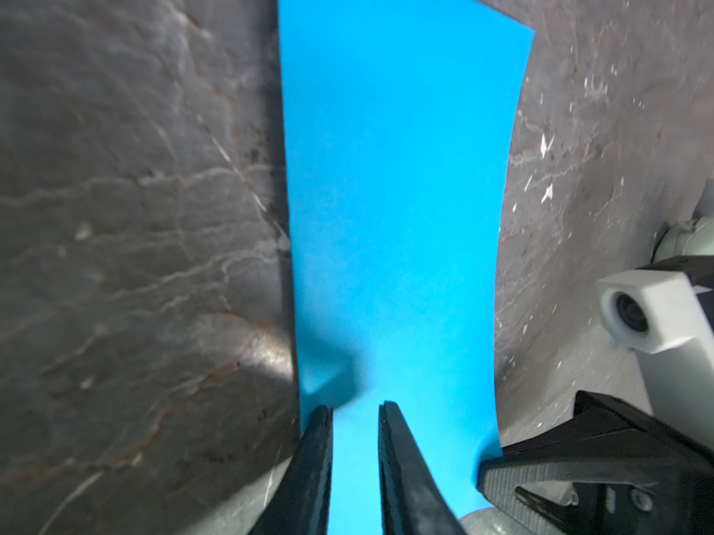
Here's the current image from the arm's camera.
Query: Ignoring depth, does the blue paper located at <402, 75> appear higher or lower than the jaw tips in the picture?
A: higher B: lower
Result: A
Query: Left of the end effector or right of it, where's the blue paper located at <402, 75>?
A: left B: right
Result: B
